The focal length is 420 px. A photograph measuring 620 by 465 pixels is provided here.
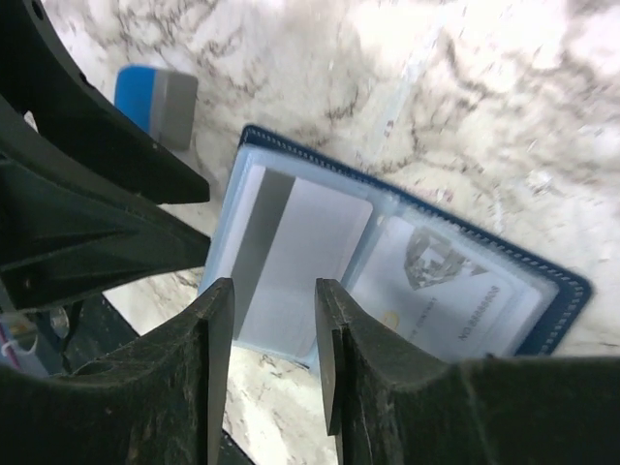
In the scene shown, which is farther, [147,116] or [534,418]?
[147,116]

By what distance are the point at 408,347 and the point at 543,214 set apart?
0.098 metres

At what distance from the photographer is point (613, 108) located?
0.138m

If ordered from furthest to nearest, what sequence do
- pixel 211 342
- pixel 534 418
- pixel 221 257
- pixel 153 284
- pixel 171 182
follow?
1. pixel 153 284
2. pixel 171 182
3. pixel 221 257
4. pixel 211 342
5. pixel 534 418

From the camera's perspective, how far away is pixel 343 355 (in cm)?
8.3

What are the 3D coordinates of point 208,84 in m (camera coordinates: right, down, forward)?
(-0.056, -0.082, 0.231)

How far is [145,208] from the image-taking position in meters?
0.164

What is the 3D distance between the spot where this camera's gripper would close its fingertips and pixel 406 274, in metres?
0.057

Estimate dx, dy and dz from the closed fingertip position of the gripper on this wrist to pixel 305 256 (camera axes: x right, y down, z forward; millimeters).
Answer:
(10, -9, 34)

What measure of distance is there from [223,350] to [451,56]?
136 millimetres

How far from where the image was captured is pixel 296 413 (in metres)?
0.228

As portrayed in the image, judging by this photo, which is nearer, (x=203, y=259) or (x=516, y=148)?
(x=516, y=148)

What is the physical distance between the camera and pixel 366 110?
184mm

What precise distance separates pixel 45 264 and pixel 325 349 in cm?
12.0

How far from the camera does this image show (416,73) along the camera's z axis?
0.559 ft

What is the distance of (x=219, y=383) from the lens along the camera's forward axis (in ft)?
0.372

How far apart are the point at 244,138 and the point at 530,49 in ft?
0.432

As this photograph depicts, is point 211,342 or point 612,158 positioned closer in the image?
point 211,342

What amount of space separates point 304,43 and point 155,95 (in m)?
0.087

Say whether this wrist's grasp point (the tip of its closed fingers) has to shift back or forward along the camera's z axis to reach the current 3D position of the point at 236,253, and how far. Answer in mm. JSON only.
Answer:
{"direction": "forward", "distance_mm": 30}

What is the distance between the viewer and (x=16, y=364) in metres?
0.417

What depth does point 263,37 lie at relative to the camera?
208mm

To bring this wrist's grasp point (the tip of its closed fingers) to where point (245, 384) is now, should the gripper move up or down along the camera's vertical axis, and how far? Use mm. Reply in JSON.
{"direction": "down", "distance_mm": 70}

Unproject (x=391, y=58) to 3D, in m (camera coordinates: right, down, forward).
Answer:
(0.034, -0.072, 0.175)

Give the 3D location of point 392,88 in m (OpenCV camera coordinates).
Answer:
(0.034, -0.060, 0.176)

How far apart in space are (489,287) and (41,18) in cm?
21.0

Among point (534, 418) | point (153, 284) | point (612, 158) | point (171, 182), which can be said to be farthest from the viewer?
point (153, 284)
